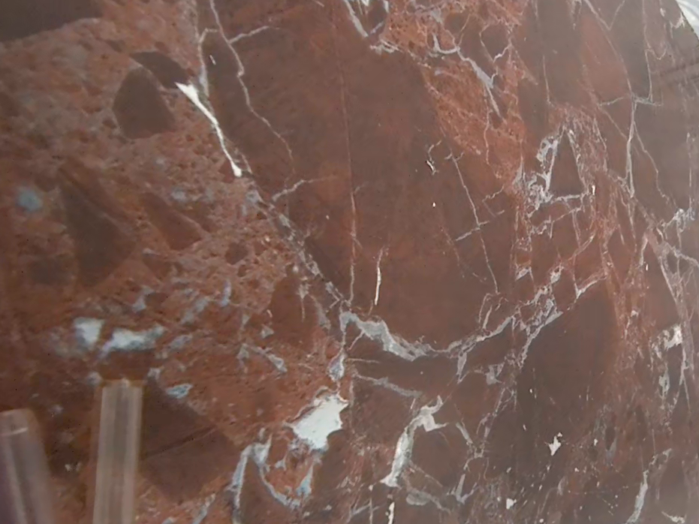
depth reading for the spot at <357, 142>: 19.9 cm.
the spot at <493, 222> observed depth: 24.7 cm.
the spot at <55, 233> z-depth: 13.7 cm.
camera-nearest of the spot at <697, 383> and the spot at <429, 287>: The spot at <429, 287>.
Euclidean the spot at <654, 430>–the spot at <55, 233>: 39.4 cm.
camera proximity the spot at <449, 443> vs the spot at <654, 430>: The spot at <449, 443>.
